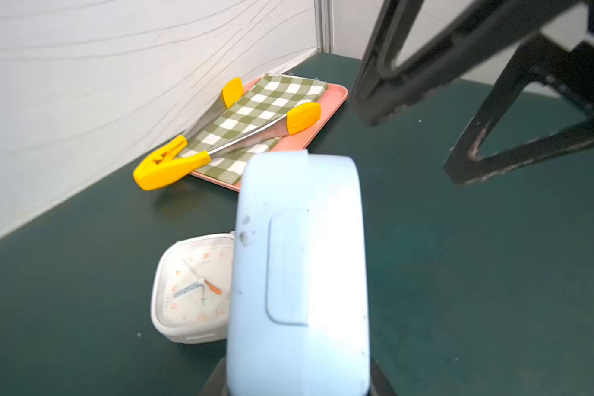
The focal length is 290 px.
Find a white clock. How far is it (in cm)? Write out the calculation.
Pixel: (192, 284)
Edges: (188, 343), (194, 237)
Apparent size = √((194 - 188)² + (343 - 237)²) = 106 px
Real size ≈ 9.2 cm
Distance = focal length × real size / apparent size = 290 × 9.2 / 106 = 25.2 cm
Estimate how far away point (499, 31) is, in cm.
6.9
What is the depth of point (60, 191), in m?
0.445
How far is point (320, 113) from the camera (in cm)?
47.7
